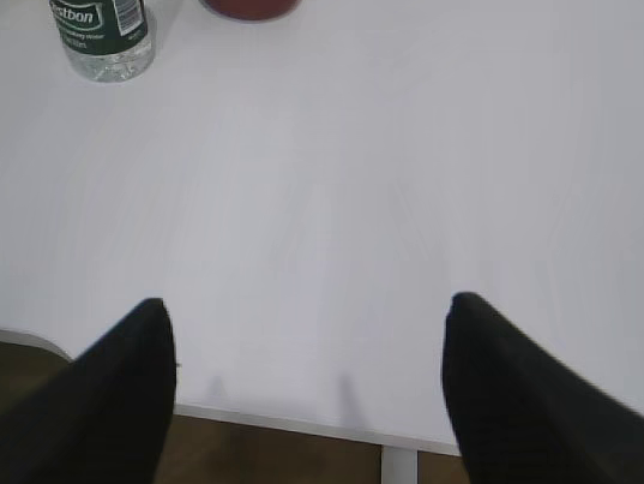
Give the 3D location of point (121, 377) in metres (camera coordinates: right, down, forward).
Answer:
(-0.030, 0.021, 0.091)

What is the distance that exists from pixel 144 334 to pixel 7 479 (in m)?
0.039

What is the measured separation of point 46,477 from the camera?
0.217 feet

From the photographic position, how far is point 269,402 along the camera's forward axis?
0.296 meters

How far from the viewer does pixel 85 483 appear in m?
0.077

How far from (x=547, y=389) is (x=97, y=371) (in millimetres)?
65

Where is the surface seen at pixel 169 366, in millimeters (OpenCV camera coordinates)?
(-29, 24, 115)

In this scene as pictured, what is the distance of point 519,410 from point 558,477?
0.013m

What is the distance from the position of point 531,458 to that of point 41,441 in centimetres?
6.4

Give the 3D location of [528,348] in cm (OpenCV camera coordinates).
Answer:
(3.4, 1.7, 9.7)

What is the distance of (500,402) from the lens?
9.4cm

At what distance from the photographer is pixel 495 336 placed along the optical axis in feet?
0.326

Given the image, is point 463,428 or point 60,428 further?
point 463,428

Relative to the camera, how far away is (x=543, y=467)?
79mm

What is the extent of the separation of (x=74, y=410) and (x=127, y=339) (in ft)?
0.066

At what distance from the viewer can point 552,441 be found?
7.6cm

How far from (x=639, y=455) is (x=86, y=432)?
0.067 meters

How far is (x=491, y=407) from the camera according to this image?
0.098m

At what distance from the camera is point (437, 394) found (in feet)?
0.989
